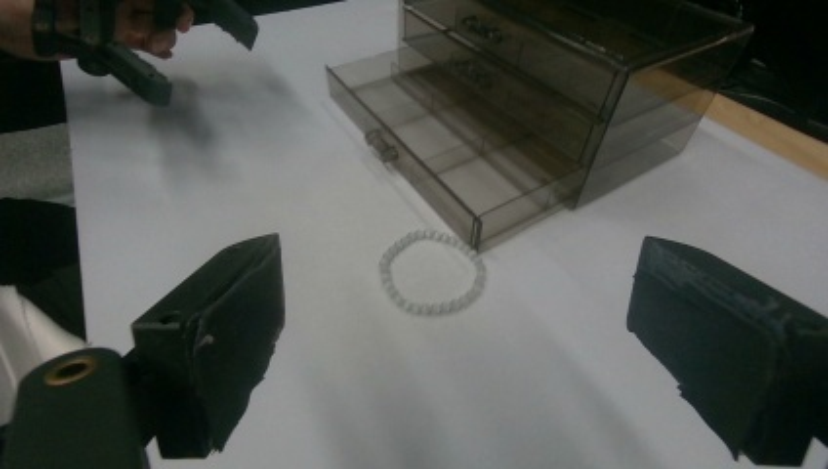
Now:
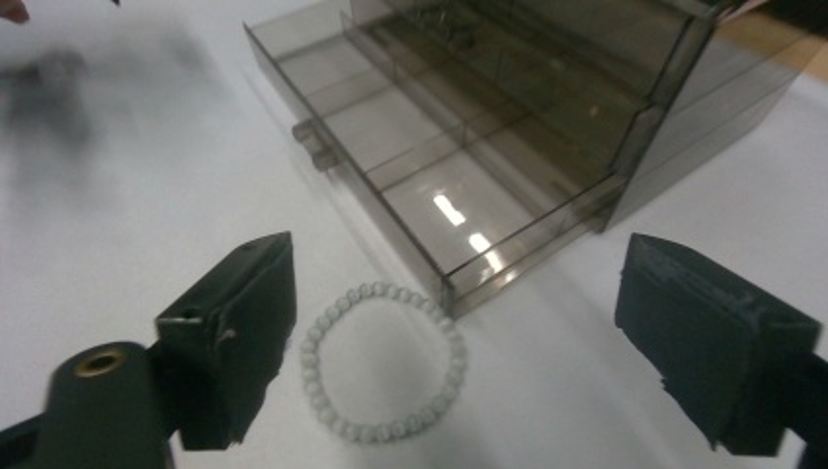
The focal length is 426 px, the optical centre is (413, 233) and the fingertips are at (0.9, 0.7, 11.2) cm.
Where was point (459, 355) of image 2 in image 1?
[482, 271]
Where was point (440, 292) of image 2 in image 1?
[471, 228]
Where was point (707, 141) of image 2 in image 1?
[643, 154]
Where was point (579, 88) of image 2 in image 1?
[562, 117]
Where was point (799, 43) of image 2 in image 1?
[694, 94]
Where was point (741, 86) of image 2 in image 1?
[658, 117]
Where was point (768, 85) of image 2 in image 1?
[678, 121]
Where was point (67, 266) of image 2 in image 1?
[207, 216]
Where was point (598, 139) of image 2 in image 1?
[571, 143]
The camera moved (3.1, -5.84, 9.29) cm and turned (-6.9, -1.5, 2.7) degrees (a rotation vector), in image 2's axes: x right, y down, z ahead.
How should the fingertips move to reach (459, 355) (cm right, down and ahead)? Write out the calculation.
Same point in image 1: (482, 271)
Lens distortion: small
Corrected for the turn = (482, 271) rotated by (6.9, 1.5, -2.7) degrees = (494, 216)
Disparity in y = 216 - 355 = -139 px
Pixels from centre = 216 - 233 = -17 px
Depth = (focal length * move down - pixels from centre * move ahead) / disparity = (426 * (-5.84) - (-17) * 9.29) / (-139) = (-2487.84 - (-157.93)) / (-139) = -2329.91 / (-139) = 16.8 cm
Right of the camera = (x - centre x) * depth / focal length = (459 - 413) * 16.8 / 426 = 1.8 cm
Down from the camera = (y - centre y) * depth / focal length = (355 - 233) * 16.8 / 426 = 4.8 cm
Offset = (right, down, depth) - fingertips = (1.8, 4.8, 16.8) - (0.9, 0.7, 11.2) = (0.9, 4.1, 5.6) cm
If I closed now, would that point be between the fingertips? no
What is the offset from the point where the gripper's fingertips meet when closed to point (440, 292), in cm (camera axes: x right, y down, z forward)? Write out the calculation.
Same point in image 1: (471, 228)
Lens distortion: small
Corrected for the turn = (471, 228) rotated by (6.9, 1.5, -2.7) degrees = (481, 173)
Disparity in y = 173 - 292 = -119 px
Pixels from centre = 173 - 233 = -60 px
Depth = (focal length * move down - pixels from centre * move ahead) / disparity = (426 * (-5.84) - (-60) * 9.29) / (-119) = (-2487.84 - (-557.4)) / (-119) = -1930.44 / (-119) = 16.2 cm
Right of the camera = (x - centre x) * depth / focal length = (440 - 413) * 16.2 / 426 = 1.0 cm
Down from the camera = (y - centre y) * depth / focal length = (292 - 233) * 16.2 / 426 = 2.2 cm
Offset = (right, down, depth) - fingertips = (1.0, 2.2, 16.2) - (0.9, 0.7, 11.2) = (0.1, 1.5, 5.0) cm
If I closed now, would that point be between the fingertips? no
